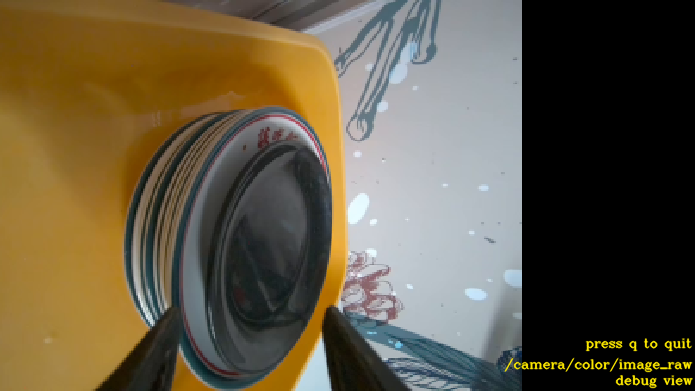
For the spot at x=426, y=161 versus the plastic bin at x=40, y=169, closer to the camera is the plastic bin at x=40, y=169.
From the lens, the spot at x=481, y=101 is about 22.8 centimetres away.
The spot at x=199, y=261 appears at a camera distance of 10.9 centimetres.
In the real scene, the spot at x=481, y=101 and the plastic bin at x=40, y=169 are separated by 35.9 centimetres, point to point.
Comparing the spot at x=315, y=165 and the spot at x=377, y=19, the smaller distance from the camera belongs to the spot at x=315, y=165.
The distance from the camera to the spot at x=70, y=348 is 12.1 centimetres.
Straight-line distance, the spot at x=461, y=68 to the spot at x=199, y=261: 29.3 centimetres.
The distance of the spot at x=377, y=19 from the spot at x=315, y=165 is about 18.3 centimetres.
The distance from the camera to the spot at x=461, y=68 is 22.3 centimetres.
